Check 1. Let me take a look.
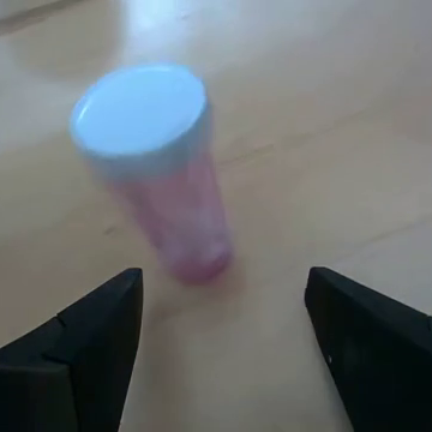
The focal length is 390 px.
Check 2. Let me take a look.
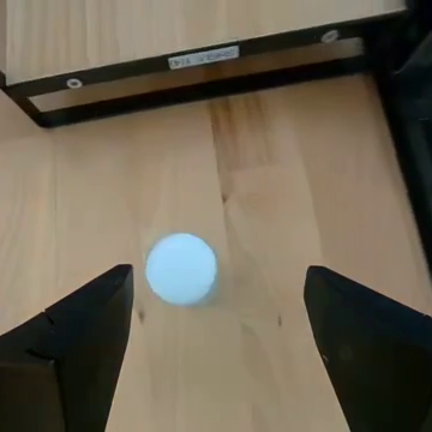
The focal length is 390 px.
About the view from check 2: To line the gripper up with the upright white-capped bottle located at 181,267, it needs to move 0.011 m left.
